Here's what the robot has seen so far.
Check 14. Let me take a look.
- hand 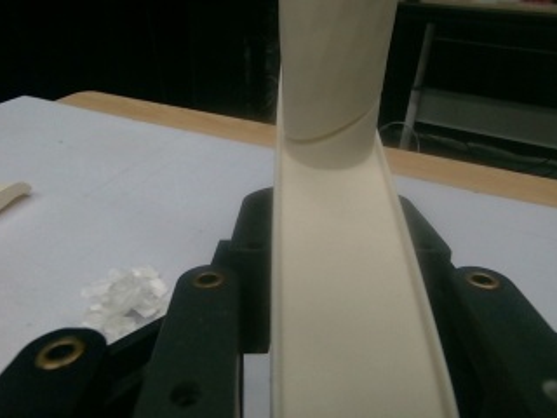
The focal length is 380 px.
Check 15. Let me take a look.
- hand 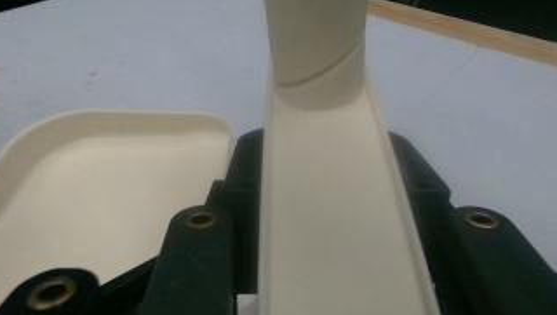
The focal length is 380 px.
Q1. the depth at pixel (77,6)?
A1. 385 millimeters

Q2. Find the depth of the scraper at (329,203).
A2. 77 millimeters

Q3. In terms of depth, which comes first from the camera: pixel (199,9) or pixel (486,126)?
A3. pixel (486,126)

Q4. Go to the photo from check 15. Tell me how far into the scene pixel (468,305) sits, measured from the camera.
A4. 61 millimeters

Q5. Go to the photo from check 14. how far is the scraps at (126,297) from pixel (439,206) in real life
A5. 258 millimeters

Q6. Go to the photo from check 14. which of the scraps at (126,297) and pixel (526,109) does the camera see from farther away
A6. pixel (526,109)

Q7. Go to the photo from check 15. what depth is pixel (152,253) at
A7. 162 millimeters

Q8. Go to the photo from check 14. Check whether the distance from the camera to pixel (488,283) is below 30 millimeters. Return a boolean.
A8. false

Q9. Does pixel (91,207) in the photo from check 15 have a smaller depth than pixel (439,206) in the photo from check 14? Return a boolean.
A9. true

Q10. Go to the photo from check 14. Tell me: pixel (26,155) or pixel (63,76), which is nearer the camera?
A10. pixel (26,155)

